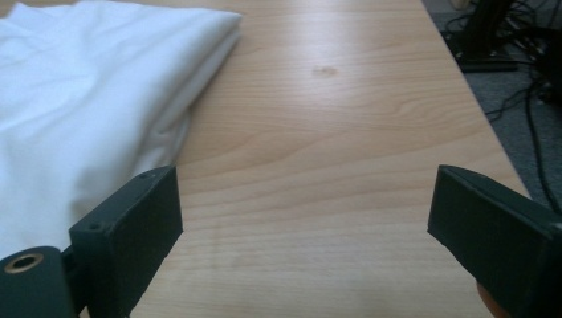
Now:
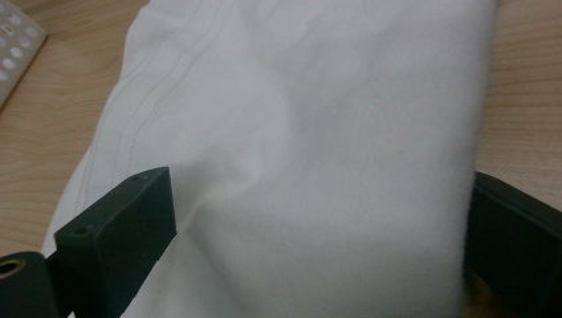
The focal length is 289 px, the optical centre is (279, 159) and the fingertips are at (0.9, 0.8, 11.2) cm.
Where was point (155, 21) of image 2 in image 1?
[11, 30]
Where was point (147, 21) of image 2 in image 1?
[4, 29]
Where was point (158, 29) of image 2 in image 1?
[11, 35]
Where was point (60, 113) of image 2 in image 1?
out of view
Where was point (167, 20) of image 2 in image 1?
[20, 31]
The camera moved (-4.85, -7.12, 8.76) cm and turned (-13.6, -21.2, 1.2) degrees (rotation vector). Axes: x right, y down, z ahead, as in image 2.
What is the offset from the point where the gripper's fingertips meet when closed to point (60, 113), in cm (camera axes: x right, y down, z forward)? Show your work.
Same point in image 1: out of view, so can't triangulate
Estimated depth: about 23.5 cm
Right of the camera: about -18.1 cm
Down from the camera: about -3.8 cm
Offset = (right, down, depth) - fingertips = (-18.1, -3.8, 23.5) - (0.9, 0.8, 11.2) = (-19.0, -4.6, 12.3) cm
Between the fingers? no
